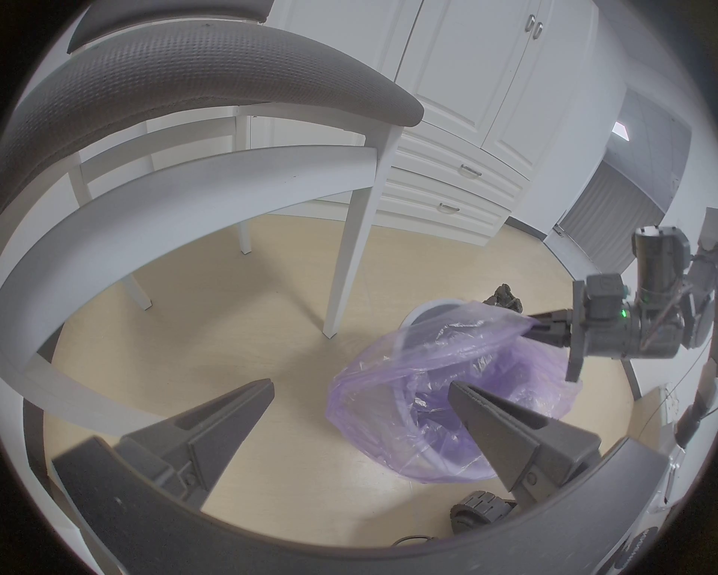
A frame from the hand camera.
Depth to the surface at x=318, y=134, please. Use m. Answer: 0.499 meters.
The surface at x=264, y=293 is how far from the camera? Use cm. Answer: 47.3 centimeters.
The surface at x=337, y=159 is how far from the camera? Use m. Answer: 0.130 meters.
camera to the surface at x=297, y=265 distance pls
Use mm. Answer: 566 millimeters.
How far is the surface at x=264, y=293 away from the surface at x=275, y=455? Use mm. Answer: 367 millimeters.
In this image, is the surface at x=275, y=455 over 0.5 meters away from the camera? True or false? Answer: False.
